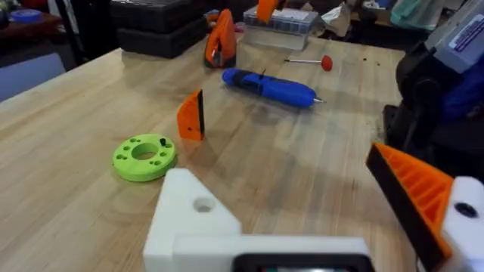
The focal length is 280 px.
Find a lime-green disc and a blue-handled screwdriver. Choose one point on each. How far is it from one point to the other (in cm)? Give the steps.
Lime-green disc: pixel (145, 155), depth ~ 42.2 cm
Blue-handled screwdriver: pixel (284, 91), depth ~ 53.7 cm
Difference in the image plane ~ 26.0 cm
Depth difference = 53.7 - 42.2 = 11.5 cm
Distance = sqrt(difference in the image plane**2 + depth difference**2) = sqrt(26.0**2 + 11.5**2) = 28.4 cm
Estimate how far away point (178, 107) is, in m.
0.538
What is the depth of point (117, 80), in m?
0.622
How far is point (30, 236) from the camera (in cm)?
31.2
